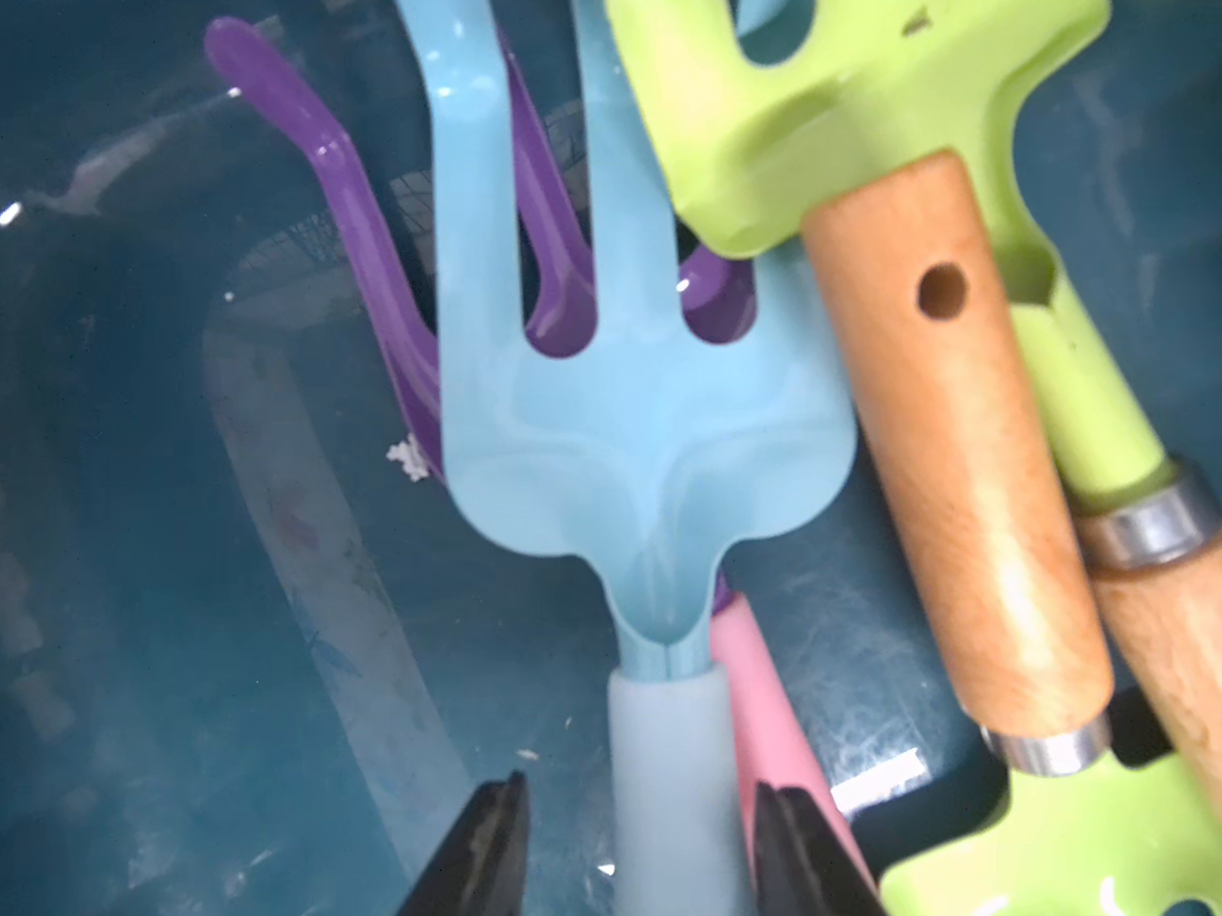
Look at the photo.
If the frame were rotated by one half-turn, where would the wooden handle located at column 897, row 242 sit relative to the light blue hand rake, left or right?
Left.
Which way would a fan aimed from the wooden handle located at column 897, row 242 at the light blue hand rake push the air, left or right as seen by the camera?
Left.
